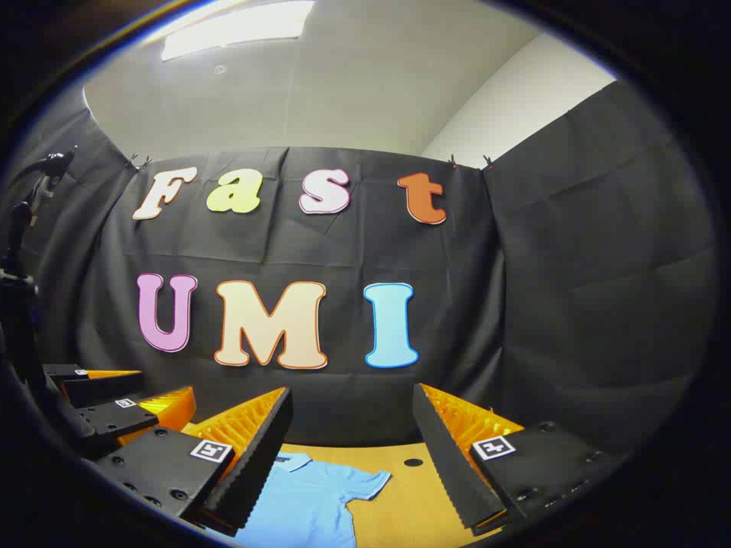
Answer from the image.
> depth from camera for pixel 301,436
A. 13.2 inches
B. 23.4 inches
B
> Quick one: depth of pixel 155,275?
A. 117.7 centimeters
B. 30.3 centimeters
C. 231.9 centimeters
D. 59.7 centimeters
D
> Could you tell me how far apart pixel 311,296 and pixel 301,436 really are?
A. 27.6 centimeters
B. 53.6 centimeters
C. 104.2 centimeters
B
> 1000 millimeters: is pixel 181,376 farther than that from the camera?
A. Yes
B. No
B
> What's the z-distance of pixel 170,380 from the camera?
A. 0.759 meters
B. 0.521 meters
B
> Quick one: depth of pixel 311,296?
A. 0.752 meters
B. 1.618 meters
A
